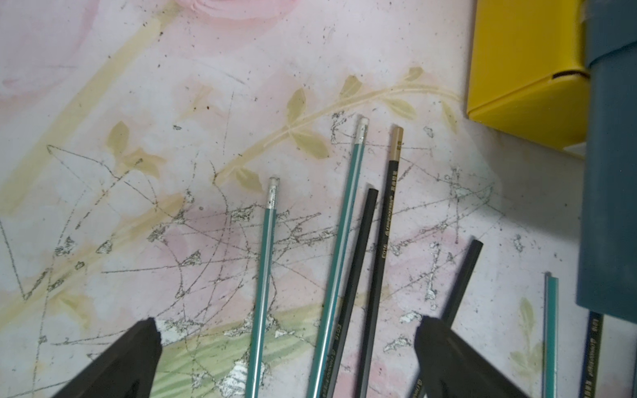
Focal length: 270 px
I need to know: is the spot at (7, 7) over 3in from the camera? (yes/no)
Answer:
Yes
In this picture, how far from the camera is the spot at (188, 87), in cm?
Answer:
The spot at (188, 87) sits about 16.7cm away.
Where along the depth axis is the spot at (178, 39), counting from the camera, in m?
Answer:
About 0.167m.
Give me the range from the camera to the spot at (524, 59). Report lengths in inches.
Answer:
That's 7.4in.
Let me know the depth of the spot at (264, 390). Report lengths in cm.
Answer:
The spot at (264, 390) sits about 17.3cm away.
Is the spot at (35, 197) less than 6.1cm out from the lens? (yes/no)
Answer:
No
